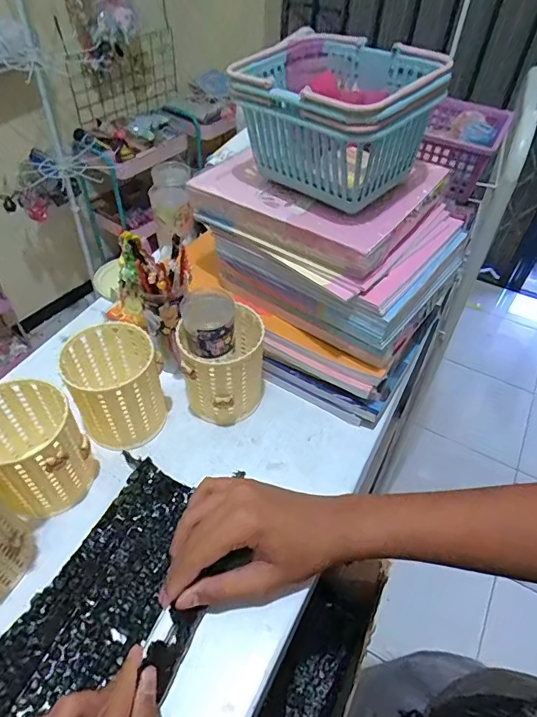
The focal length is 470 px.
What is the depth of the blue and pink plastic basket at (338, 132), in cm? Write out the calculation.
Endpoints: (227, 74), (452, 74)
True size ≈ 19.9 cm
Size in the image = 452 − 227 = 225 px
Distance = focal length × true size ÷ size in the image = 470 × 19.9 ÷ 225 = 41.6 cm
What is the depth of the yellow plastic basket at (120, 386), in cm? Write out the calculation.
Endpoints: (89, 327), (145, 444)
True size ≈ 12.8 cm
Size in the image = √((145 − 89)² + (444 − 327)²) = 130 px
Distance = focal length × true size ÷ size in the image = 470 × 12.8 ÷ 130 = 46.3 cm
